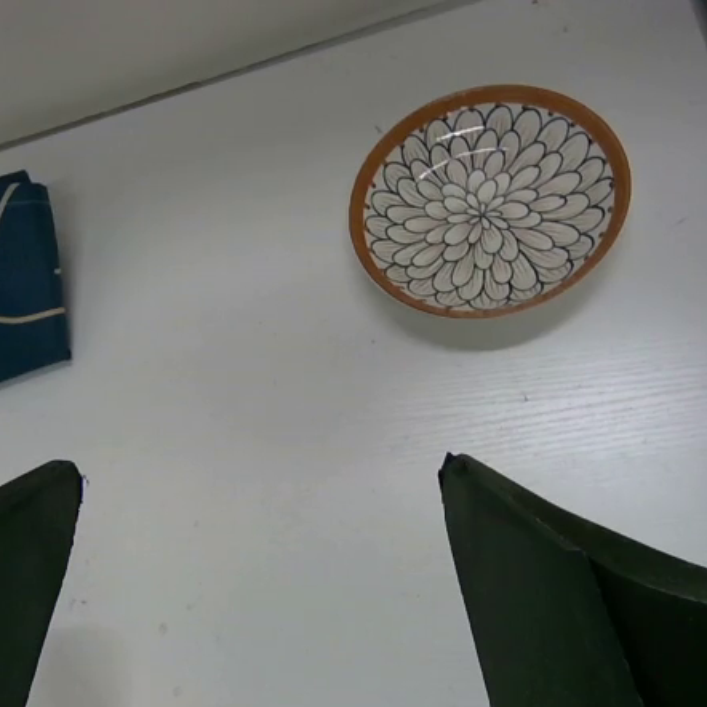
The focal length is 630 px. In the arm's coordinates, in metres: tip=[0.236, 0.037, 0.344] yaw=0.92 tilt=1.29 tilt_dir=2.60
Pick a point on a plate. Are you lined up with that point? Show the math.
Plate: at (490, 200)
Where the gripper would land, going straight down: (438, 587)
Error right in the image: about 0.073 m
Error up in the image: about 0.290 m
Image right, in the arm's axes = (cos(yaw), sin(yaw)) = (cos(0.92), sin(0.92)) = (0.606, 0.796)
Image up, in the arm's axes = (-sin(yaw), cos(yaw)) = (-0.796, 0.606)
Move = error right * image right + error up * image up = 0.073 * (0.606, 0.796) + 0.290 * (-0.796, 0.606) = (-0.187, 0.234) m
Goal = tip + move = (0.236, 0.037) + (-0.187, 0.234) = (0.049, 0.271) m
Length of the move = sqrt((-0.187)^2 + 0.234^2) = 0.300 m
Lined up (within 0.02 m)? 0.300 >= 0.02, so no
